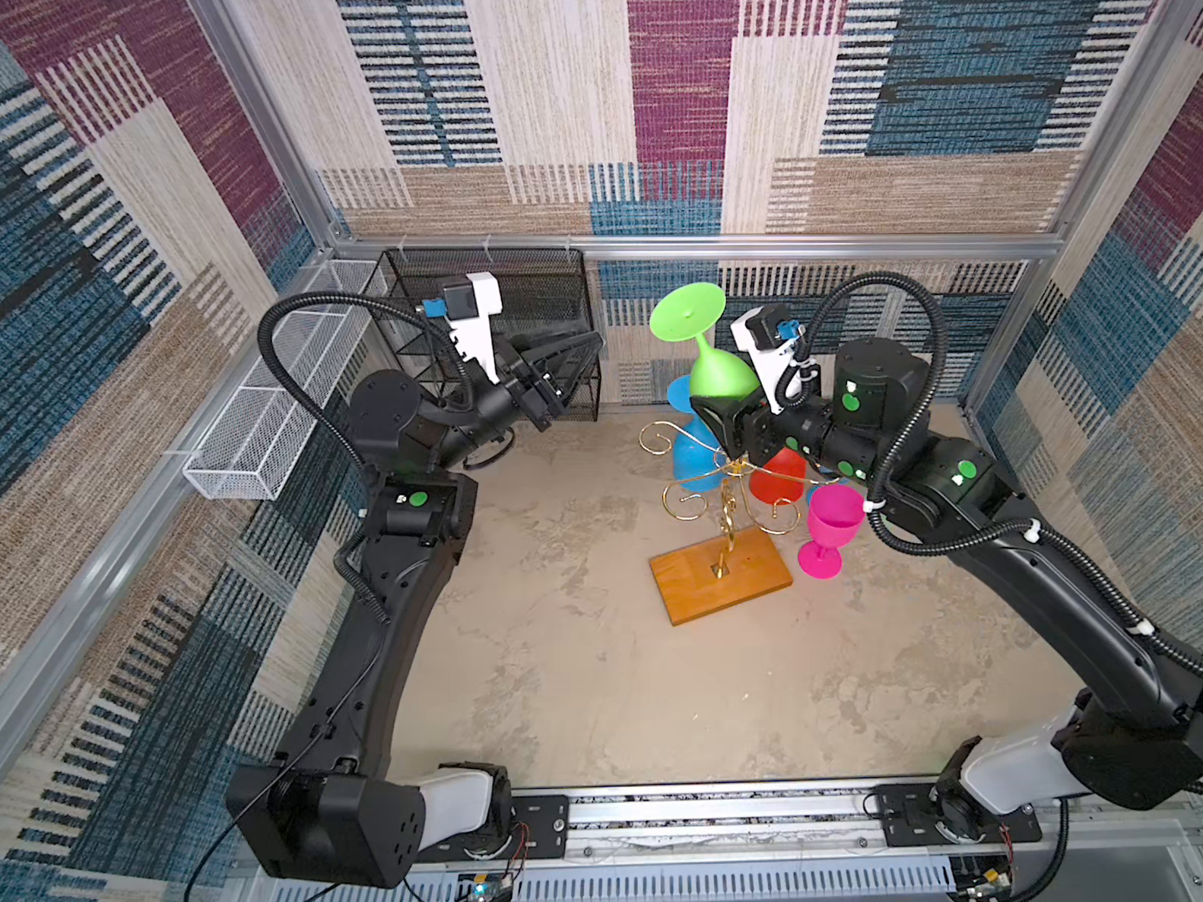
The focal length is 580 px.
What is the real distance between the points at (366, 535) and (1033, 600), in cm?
53.7
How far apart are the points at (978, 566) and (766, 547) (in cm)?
55.8
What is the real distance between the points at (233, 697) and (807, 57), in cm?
111.6
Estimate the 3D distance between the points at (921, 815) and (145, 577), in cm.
95.6
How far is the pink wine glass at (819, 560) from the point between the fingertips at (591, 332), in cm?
60.5
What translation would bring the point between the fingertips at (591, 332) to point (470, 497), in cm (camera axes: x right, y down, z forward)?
-10.8, 16.2, -3.5
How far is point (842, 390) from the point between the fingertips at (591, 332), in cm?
25.5
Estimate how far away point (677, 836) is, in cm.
74.6
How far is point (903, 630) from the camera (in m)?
0.916
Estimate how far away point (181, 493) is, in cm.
63.2
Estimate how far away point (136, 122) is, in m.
0.614
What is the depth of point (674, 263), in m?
1.017
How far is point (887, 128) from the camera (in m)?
0.838
